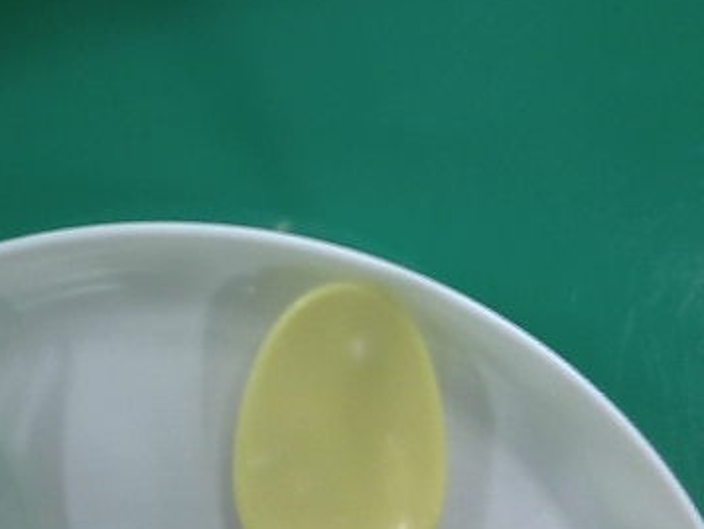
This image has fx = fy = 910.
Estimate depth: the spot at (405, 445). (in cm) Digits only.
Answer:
14.6
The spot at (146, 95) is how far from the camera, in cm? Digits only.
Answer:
14.9
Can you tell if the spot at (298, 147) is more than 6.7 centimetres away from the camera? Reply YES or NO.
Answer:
YES
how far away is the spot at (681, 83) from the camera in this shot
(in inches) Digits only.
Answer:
6.2
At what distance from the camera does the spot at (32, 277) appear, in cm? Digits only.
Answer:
13.7
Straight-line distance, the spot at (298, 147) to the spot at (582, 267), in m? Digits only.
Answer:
0.053
